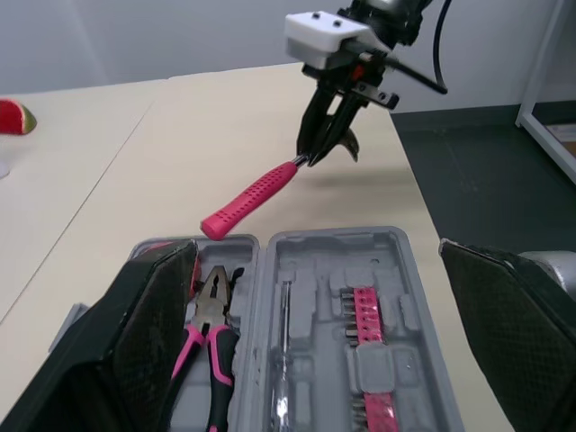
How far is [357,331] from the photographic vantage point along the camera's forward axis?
24.5 centimetres

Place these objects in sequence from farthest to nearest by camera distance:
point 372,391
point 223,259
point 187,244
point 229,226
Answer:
point 223,259 > point 229,226 > point 372,391 > point 187,244

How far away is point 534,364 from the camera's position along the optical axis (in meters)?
0.06

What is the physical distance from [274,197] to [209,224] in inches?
5.38

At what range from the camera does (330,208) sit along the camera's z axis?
36.1 cm

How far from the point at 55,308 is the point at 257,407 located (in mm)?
224

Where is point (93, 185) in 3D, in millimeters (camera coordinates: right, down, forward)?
(-257, -42, 459)

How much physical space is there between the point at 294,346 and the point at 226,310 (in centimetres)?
6.1

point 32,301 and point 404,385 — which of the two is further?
point 32,301

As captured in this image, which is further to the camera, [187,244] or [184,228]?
[184,228]

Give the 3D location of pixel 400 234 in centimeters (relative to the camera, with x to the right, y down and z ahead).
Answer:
(9.4, 1.4, 29.9)

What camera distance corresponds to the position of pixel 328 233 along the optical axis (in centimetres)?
31.5

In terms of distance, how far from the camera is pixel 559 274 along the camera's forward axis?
320 millimetres

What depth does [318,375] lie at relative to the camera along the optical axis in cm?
23.7

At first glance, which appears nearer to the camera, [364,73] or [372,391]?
[372,391]

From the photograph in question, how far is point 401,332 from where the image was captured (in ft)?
0.81

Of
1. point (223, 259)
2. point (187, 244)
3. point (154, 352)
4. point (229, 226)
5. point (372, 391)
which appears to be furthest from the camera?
point (223, 259)

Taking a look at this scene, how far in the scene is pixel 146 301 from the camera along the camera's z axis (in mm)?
66

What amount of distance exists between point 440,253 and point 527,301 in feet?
0.12

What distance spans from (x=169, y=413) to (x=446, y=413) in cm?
16.8

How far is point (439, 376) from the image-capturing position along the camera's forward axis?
211 millimetres

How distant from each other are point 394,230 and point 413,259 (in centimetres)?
3.4

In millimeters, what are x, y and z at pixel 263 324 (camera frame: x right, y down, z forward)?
(-19, 77, 256)
